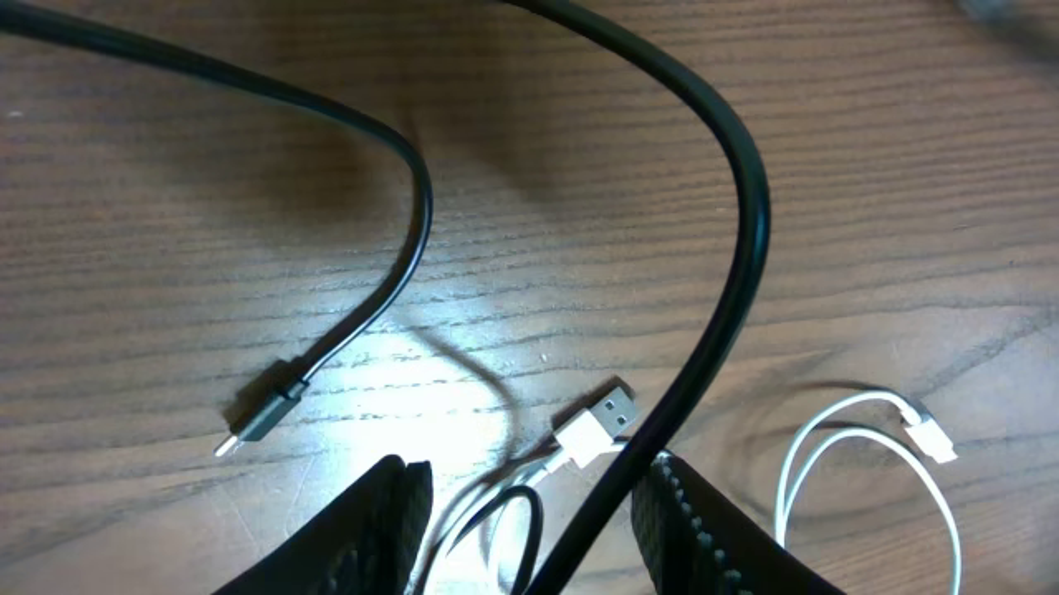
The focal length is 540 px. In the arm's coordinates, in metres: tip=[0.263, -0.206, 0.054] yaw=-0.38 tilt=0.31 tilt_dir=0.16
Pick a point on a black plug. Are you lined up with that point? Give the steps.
Black plug: at (270, 410)
Spot straight below the gripper: (469, 350)
Gap right in the image ≈ -0.054 m
Gap up in the image ≈ -0.012 m
Image right, in the arm's axes = (cos(yaw), sin(yaw)) = (cos(-0.38), sin(-0.38)) = (0.929, -0.371)
Image up, in the arm's axes = (-sin(yaw), cos(yaw)) = (0.371, 0.929)
Move = gap right × image right + gap up × image up = -0.054 × (0.929, -0.371) + (-0.012) × (0.371, 0.929) = (-0.055, 0.009) m
New position = tip + move = (0.263, -0.206) + (-0.055, 0.009) = (0.208, -0.197) m
Length of the move = √((-0.055)² + 0.009²) = 0.056 m
Lined up (within 0.02 m)? 0.056 ≥ 0.02, so no
